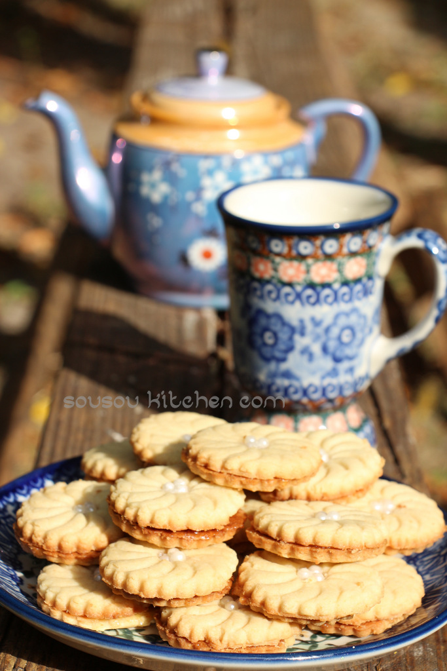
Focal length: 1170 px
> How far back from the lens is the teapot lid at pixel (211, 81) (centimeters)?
76.8 centimeters.
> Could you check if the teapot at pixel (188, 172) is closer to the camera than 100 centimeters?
Yes.
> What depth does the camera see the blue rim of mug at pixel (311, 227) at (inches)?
22.5 inches.
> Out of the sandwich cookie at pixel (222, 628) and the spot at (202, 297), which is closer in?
The sandwich cookie at pixel (222, 628).
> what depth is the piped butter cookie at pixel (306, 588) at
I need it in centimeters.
47.4 centimeters.
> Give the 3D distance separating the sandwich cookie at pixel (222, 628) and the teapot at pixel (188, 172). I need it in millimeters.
346 millimeters.
